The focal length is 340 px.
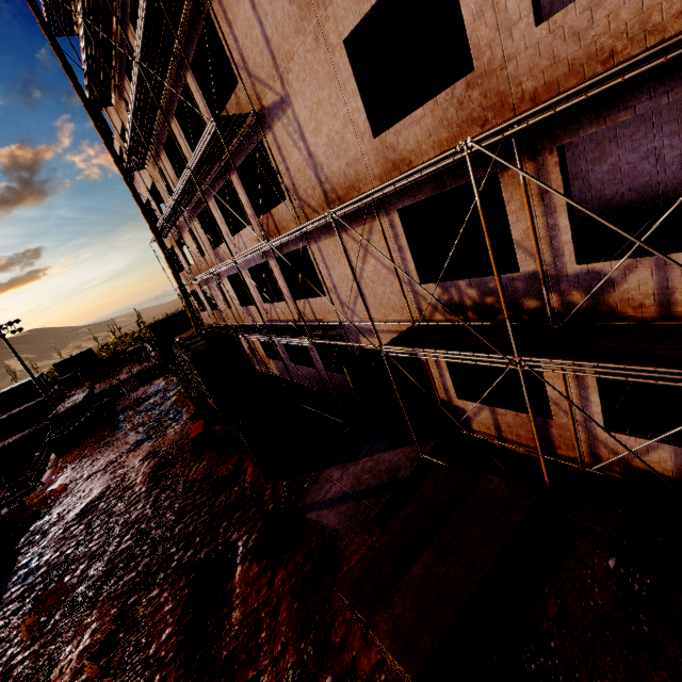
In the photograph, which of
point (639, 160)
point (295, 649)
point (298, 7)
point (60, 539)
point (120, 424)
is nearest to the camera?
point (295, 649)

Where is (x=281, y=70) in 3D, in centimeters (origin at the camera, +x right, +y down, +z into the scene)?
(-173, -792, 999)

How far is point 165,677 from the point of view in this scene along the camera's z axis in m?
8.01

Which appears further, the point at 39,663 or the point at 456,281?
the point at 39,663

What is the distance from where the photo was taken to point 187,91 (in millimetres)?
15258

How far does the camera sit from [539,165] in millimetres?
6297

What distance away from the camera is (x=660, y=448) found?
7082mm

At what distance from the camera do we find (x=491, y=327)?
27.1 ft

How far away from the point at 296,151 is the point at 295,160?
0.96ft

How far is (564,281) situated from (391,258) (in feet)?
14.6

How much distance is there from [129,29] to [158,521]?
22186 mm

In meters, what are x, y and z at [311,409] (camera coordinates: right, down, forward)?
(-1.51, 3.55, 17.59)

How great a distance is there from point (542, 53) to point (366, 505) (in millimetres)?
11080

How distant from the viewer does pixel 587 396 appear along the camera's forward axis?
7734 mm

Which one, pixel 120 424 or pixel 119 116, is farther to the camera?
pixel 120 424

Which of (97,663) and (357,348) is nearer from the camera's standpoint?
(97,663)

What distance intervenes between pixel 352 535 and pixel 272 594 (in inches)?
99.5

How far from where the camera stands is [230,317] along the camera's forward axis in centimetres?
2616

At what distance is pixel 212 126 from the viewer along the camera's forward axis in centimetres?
1109

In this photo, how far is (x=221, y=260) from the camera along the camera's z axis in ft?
71.2

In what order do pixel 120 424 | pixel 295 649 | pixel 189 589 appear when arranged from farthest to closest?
1. pixel 120 424
2. pixel 189 589
3. pixel 295 649

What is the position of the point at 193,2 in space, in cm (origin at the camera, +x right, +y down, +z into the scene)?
(-499, -1145, 1154)

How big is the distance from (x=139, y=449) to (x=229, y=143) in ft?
62.7
